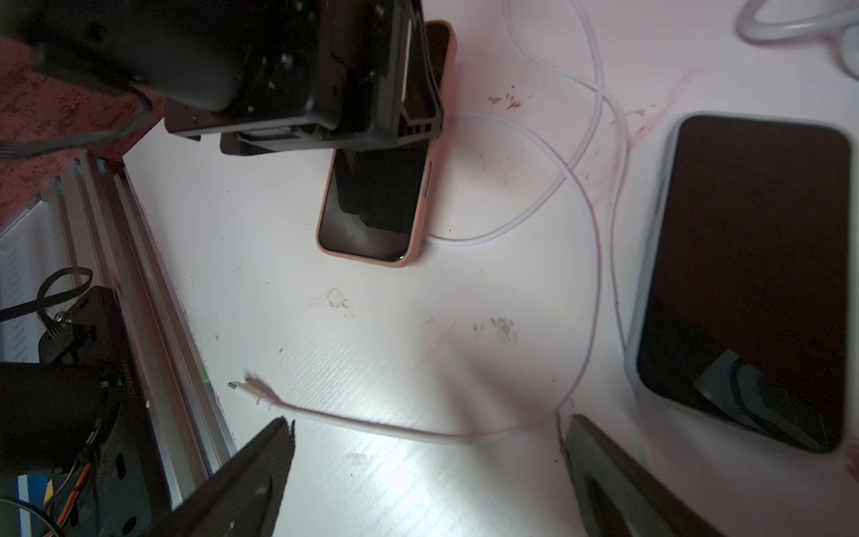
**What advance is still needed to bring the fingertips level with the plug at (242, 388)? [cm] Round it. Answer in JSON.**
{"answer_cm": 8}

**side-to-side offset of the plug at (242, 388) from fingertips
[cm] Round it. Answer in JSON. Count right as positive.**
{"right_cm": -12}

